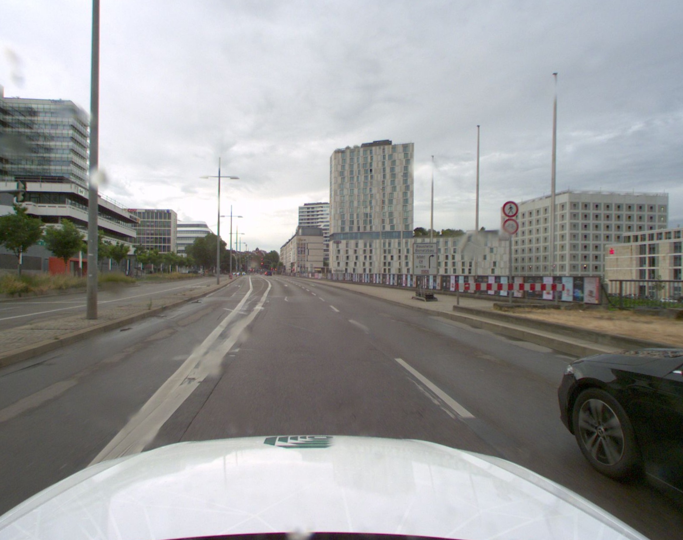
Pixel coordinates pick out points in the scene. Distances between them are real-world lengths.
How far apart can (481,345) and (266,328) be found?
5304 mm

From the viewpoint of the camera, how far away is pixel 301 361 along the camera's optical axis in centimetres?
724

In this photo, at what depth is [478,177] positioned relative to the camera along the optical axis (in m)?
23.3

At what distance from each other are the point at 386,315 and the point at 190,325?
21.1ft

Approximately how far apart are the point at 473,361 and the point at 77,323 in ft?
30.1

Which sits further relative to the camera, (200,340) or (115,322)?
(115,322)

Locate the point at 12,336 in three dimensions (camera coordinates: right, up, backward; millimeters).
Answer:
(-7008, -1408, -8260)

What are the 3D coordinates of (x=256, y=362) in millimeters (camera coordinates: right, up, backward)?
(-1460, -1557, -7116)

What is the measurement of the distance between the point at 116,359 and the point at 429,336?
263 inches

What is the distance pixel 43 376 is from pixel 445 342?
7.36m

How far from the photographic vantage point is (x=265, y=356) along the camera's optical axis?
7478 millimetres

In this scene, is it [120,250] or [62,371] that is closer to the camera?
[62,371]

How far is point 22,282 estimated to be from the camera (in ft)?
84.3

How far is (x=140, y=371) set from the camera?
6.30 meters

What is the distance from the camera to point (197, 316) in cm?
1436

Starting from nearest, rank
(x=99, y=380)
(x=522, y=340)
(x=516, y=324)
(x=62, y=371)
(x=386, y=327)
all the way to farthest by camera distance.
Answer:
(x=99, y=380) → (x=62, y=371) → (x=522, y=340) → (x=516, y=324) → (x=386, y=327)

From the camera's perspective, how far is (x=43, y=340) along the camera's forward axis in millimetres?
7958

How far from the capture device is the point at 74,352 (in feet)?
24.4

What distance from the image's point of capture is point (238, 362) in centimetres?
712

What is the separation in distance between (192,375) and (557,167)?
16.5m

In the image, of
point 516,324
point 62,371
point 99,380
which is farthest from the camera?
point 516,324

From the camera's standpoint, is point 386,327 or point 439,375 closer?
point 439,375

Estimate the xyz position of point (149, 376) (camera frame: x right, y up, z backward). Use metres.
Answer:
(-2.91, -1.58, -6.09)
